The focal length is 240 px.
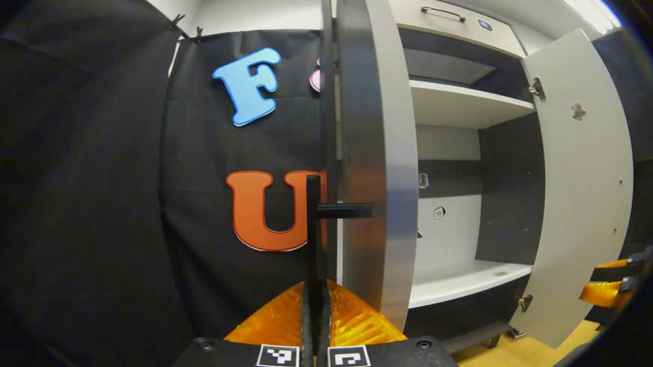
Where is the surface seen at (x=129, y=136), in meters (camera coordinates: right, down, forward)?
(-0.525, -0.139, 0.468)

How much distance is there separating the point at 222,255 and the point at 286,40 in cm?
88.5

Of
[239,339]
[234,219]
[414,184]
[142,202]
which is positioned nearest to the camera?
[239,339]

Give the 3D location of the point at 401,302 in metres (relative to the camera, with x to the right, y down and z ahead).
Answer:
(0.036, 0.064, 0.098)

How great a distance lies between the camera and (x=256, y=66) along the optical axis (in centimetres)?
72.9

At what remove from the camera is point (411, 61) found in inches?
18.28

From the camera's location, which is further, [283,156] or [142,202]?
[283,156]

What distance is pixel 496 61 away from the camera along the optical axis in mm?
396

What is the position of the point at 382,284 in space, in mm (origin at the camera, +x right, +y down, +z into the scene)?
(26, 53, 99)

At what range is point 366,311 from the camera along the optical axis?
0.09m

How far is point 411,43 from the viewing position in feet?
1.26

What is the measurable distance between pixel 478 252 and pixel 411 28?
70.1 cm

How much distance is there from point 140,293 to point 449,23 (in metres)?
1.02

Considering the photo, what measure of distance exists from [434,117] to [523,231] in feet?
1.28

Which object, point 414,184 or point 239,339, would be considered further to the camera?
point 414,184

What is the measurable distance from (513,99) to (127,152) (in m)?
0.91

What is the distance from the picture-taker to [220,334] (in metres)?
0.66

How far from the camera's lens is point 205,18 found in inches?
32.85

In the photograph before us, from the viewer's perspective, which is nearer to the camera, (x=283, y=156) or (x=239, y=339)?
(x=239, y=339)

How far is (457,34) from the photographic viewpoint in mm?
319

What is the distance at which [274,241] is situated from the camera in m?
0.70

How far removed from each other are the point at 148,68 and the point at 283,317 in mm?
809

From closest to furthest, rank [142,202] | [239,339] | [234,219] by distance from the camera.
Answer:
[239,339], [142,202], [234,219]
